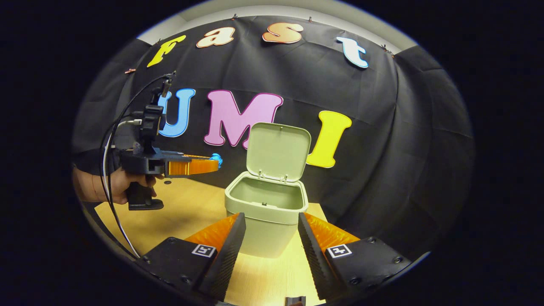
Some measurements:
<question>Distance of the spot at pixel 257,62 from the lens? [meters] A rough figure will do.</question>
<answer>About 0.47 m</answer>
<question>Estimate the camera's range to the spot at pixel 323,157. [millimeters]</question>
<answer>About 600 mm</answer>
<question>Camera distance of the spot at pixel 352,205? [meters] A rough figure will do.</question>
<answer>About 0.67 m</answer>
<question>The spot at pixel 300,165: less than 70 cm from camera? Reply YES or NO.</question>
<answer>YES</answer>
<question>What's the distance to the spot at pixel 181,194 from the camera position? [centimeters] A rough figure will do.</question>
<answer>About 62 cm</answer>
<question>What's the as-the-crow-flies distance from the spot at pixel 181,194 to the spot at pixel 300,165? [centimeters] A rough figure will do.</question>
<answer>About 67 cm</answer>
